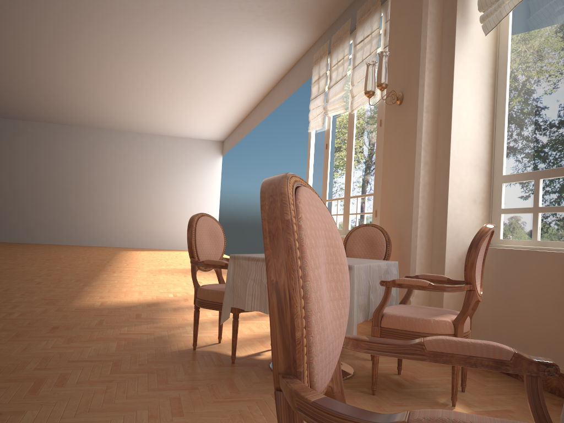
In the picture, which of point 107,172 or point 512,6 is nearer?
point 512,6

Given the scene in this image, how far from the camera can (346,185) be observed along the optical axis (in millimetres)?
6196

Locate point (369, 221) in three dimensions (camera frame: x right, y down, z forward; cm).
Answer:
(99, 4, 551)

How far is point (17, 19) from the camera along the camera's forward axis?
7.85 meters

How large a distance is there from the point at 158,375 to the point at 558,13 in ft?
10.7

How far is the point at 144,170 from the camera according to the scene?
1700 cm

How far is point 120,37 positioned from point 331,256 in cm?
862

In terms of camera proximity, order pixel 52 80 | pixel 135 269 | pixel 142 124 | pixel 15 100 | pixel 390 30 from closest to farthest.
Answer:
pixel 390 30, pixel 135 269, pixel 52 80, pixel 15 100, pixel 142 124

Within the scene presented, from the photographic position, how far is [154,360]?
2978 millimetres

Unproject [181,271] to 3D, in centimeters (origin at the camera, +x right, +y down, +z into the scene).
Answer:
(-186, 100, 905)

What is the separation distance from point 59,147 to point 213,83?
8.14 m

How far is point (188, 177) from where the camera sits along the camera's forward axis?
57.1 feet

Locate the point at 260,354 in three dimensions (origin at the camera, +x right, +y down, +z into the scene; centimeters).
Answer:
(-15, 92, 327)

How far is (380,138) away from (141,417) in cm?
406

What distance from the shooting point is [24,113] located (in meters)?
14.8

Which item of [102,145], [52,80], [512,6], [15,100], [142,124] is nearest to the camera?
[512,6]

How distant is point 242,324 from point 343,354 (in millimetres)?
1159

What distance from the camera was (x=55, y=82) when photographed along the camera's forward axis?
11318 millimetres

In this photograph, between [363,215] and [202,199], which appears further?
[202,199]

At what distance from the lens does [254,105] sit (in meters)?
12.4

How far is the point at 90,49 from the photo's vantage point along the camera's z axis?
9049 mm

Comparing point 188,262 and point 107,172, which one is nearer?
point 188,262

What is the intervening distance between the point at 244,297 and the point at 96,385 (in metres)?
0.88
